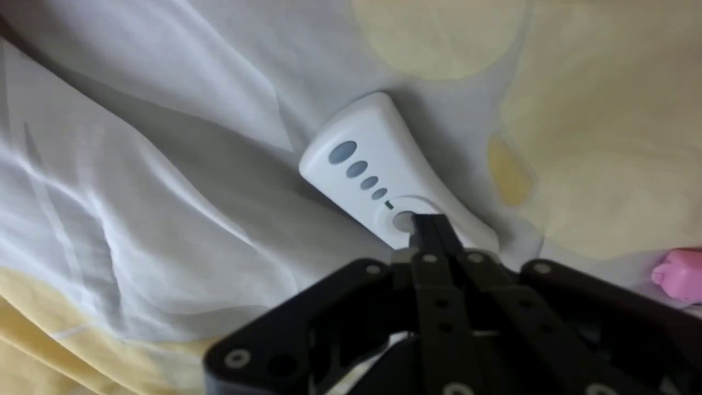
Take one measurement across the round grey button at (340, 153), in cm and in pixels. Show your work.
Physical span ≈ 1.7 cm
Edge pixels: (329, 161), (356, 143)
Apparent span = sqrt((356 - 329)^2 + (161 - 143)^2) = 32 px
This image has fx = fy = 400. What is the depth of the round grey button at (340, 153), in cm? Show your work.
Distance from the camera = focal length * physical span / apparent span = 400 * 1.7 / 32 = 21.2 cm
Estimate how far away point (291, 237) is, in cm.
22.5
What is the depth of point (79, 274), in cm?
21.2
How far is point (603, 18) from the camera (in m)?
0.18
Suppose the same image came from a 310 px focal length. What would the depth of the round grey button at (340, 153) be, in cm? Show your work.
Distance from the camera = focal length * physical span / apparent span = 310 * 1.7 / 32 = 16.5 cm
